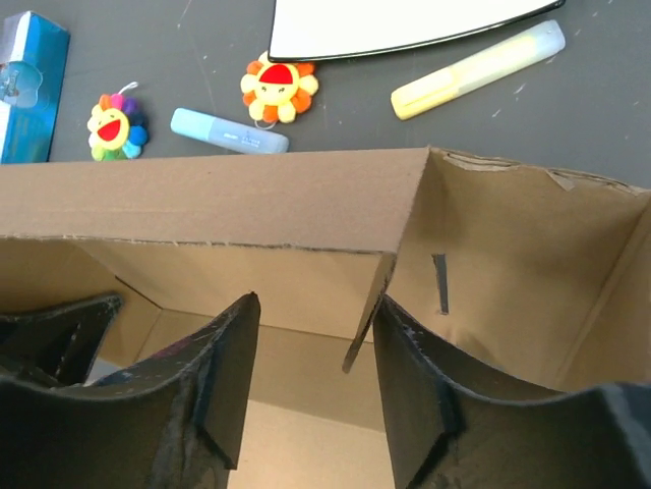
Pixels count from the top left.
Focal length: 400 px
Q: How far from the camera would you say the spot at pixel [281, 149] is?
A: Somewhere near 32.8 centimeters.
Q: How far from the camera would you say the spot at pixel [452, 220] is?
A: Somewhere near 15.8 centimeters.
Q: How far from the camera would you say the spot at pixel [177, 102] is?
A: Somewhere near 38.6 centimeters.
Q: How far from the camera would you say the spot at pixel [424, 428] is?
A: Somewhere near 7.7 centimeters.
